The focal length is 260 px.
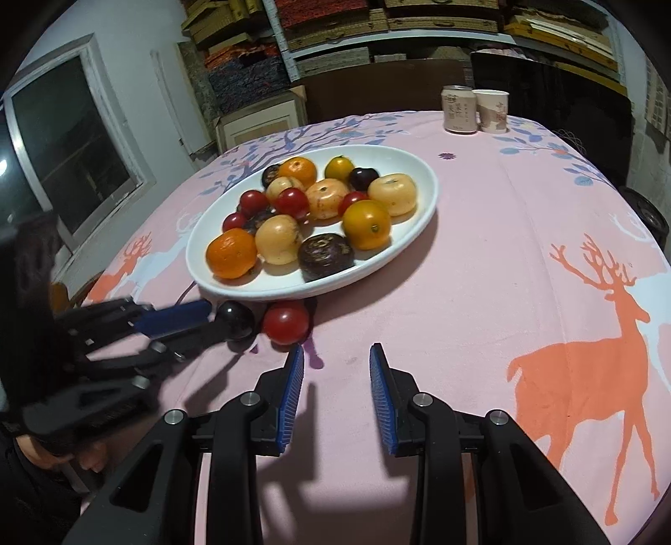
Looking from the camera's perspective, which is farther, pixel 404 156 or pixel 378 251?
pixel 404 156

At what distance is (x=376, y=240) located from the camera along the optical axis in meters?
0.182

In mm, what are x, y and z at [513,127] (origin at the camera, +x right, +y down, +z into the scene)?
(363, -327, 365)

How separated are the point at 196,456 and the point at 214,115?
6.294 ft

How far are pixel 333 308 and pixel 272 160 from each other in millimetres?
384

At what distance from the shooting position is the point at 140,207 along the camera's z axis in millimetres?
1060

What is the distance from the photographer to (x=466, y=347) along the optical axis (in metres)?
0.138

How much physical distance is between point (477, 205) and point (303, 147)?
37.3cm

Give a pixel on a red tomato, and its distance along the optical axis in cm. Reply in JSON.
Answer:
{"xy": [287, 322], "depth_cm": 15.9}

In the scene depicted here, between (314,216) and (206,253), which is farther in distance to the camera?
(314,216)

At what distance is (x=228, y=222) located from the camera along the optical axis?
0.244 metres

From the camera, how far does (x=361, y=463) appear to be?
10.9cm

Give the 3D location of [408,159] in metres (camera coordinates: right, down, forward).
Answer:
(0.077, -0.138, 0.250)

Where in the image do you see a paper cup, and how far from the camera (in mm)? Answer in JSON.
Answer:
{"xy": [493, 111], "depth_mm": 323}

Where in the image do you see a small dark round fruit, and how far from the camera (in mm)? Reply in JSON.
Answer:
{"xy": [236, 321], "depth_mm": 163}

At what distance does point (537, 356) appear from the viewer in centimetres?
11.8

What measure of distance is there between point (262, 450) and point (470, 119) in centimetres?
52.0

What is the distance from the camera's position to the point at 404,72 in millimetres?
897

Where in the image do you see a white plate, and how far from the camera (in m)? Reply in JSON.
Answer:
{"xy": [420, 168], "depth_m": 0.231}

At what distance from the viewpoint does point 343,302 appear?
0.183 metres
